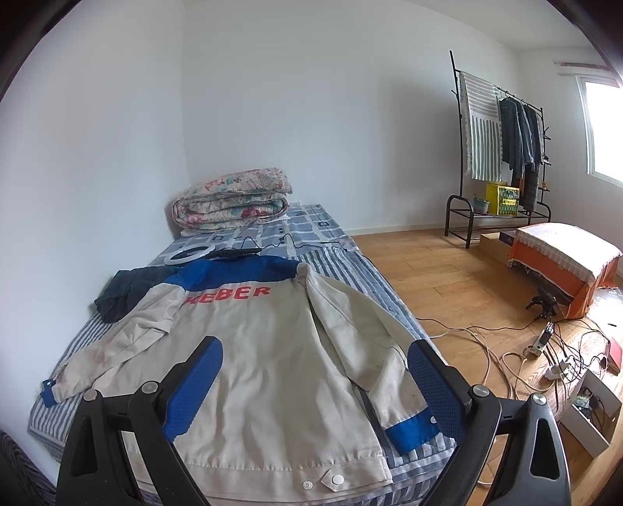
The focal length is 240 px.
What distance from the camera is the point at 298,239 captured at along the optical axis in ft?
3.478

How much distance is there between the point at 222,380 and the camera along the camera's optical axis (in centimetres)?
36.4

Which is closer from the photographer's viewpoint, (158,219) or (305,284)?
(305,284)

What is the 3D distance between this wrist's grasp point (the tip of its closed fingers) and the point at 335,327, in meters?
0.336

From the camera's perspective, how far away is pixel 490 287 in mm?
1078

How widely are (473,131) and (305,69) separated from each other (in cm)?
140.3

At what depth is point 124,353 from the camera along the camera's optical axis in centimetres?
40.0

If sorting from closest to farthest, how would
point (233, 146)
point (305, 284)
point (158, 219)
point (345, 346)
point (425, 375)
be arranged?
point (425, 375) → point (345, 346) → point (305, 284) → point (158, 219) → point (233, 146)

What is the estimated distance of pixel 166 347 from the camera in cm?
44.6

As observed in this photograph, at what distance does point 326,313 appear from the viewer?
19.11 inches

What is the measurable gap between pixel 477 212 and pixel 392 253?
87.6cm

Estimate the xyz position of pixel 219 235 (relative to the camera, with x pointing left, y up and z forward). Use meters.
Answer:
(0.533, 0.183, 1.266)

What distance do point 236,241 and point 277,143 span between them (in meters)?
0.982

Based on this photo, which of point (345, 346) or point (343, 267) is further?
point (343, 267)

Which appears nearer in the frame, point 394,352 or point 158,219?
point 394,352

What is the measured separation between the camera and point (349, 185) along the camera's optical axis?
1.858 m

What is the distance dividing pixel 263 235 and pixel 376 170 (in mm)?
1201

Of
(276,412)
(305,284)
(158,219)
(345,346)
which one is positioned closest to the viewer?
(276,412)

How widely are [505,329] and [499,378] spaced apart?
0.297m

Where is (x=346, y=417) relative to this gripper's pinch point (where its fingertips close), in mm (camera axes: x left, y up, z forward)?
(-44, -169, 152)

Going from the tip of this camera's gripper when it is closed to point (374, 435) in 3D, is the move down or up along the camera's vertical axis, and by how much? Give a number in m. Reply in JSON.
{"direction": "down", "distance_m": 0.185}

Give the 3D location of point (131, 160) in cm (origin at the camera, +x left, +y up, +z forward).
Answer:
(93.7, 54.9, 86.7)

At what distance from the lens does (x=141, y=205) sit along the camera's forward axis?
984 mm

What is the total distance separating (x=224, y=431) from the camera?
0.273m

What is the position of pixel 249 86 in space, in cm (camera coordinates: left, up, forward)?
(50.0, 139.5, 140.0)

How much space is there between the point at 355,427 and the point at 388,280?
109.3cm

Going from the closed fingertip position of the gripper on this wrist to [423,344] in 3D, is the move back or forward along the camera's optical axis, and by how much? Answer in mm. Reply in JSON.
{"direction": "back", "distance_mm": 30}
